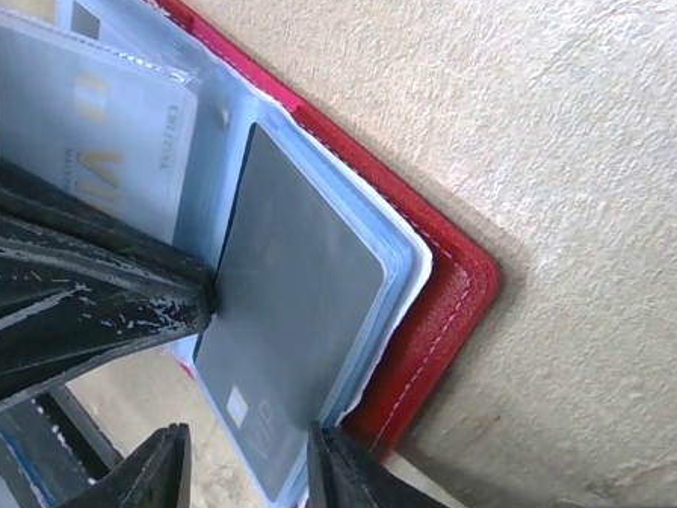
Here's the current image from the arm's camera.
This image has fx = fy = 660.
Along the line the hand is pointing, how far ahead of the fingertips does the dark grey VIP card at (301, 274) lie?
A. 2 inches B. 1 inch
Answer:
B
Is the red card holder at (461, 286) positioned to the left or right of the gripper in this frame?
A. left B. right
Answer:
B
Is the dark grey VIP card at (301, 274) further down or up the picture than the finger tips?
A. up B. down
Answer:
A
